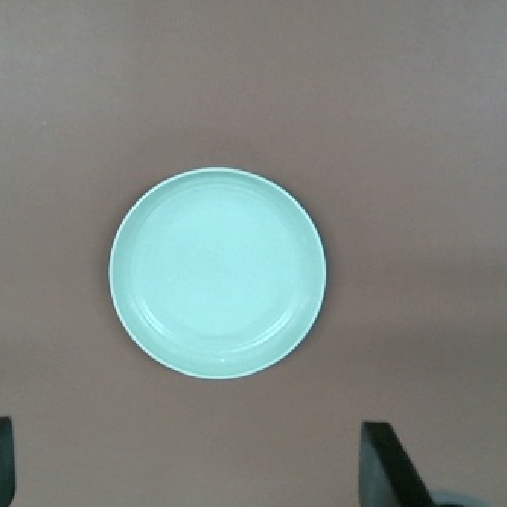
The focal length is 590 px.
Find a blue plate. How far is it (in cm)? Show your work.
Location: (218, 255)
Opposite edges: (110, 273), (325, 273)
Span in the image = 325 - 110 = 215 px
True span ~ 19.8 cm
Depth = focal length * true span / span in the image = 590 * 19.8 / 215 = 54.3 cm
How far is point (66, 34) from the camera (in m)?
0.53
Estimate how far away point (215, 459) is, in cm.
59.2
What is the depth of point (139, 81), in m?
0.54
